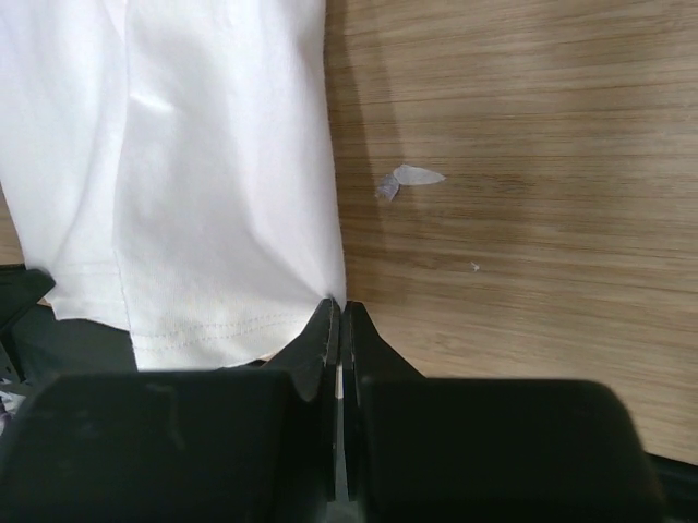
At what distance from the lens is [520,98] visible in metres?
0.115

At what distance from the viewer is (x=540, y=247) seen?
129mm

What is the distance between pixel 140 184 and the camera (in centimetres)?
17.0

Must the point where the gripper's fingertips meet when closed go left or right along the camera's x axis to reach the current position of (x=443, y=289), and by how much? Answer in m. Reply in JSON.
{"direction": "right", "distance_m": 0.035}

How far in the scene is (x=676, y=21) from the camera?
9.5cm

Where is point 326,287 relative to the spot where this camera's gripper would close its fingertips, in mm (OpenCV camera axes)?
(-6, -9, 6)

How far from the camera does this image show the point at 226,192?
0.538ft

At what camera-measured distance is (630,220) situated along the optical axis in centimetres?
11.5

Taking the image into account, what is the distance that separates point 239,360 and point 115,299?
0.101 metres

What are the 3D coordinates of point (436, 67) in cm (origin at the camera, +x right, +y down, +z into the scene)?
(2.4, -5.5, 12.1)

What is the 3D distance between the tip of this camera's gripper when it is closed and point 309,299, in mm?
20

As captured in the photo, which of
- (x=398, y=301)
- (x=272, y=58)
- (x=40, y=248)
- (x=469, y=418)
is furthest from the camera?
(x=40, y=248)

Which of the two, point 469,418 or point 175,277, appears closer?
point 469,418

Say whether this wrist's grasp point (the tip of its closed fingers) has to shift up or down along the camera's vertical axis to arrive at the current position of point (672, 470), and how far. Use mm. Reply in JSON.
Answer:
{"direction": "down", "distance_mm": 51}

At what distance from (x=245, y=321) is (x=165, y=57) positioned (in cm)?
10.4

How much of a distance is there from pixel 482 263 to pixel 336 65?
78 mm

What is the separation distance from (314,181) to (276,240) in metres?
0.031

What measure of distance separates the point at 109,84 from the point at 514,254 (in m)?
0.171

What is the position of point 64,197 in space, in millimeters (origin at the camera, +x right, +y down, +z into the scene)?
(-147, -33, 217)

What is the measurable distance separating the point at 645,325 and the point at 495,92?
0.081m

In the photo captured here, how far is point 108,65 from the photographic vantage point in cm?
17.1

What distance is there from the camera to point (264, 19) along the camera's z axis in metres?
0.130

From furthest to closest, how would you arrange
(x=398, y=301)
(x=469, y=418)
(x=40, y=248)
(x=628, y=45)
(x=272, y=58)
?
(x=40, y=248), (x=398, y=301), (x=272, y=58), (x=628, y=45), (x=469, y=418)

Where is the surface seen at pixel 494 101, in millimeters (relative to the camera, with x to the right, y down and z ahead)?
(40, -44, 118)

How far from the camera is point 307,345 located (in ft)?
0.327

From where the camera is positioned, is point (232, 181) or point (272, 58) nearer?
point (272, 58)

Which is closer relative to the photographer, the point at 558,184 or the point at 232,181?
the point at 558,184
